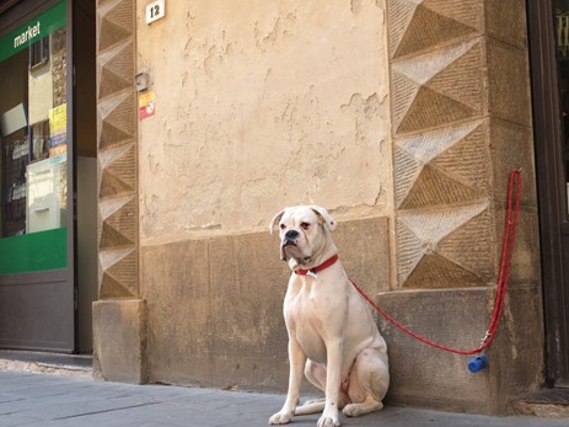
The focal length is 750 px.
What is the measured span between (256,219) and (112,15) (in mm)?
2633

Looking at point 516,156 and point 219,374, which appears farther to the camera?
point 219,374

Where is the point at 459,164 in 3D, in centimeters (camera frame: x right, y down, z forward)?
(97, -27, 415)

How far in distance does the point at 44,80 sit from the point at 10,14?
123 cm

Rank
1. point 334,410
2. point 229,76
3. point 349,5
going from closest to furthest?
point 334,410 < point 349,5 < point 229,76

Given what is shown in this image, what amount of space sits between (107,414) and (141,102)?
291cm

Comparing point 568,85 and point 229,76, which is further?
point 229,76

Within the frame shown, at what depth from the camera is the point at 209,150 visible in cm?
597

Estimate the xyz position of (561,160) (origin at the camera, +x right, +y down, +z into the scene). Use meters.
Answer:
(1.61, -0.31, 4.34)

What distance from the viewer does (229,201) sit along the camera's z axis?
5.74 meters

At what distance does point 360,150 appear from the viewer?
15.7ft

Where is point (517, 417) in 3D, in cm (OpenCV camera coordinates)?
(122, 106, 386)

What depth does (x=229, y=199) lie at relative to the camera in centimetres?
574

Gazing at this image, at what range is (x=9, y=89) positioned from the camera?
9.95 m

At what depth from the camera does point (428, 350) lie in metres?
4.16

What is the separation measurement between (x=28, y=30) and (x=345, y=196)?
613 cm

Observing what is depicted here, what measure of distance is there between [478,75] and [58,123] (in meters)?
5.99

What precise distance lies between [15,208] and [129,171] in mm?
3526

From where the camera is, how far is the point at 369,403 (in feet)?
13.7

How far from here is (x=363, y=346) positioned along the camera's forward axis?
13.6ft

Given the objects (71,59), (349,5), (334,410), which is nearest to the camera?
(334,410)

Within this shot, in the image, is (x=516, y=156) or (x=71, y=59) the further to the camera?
(x=71, y=59)

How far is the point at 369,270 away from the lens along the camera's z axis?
4.63 m
